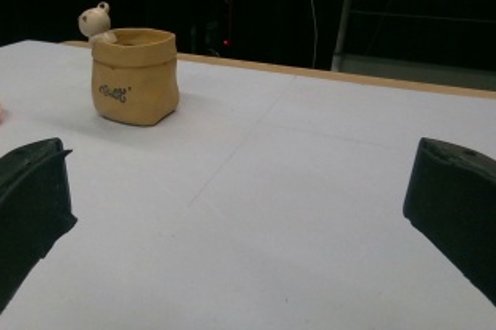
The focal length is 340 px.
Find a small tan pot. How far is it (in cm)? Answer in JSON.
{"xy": [135, 86], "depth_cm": 30.5}
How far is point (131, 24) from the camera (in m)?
1.521
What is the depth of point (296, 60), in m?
1.774
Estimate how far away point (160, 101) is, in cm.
32.2
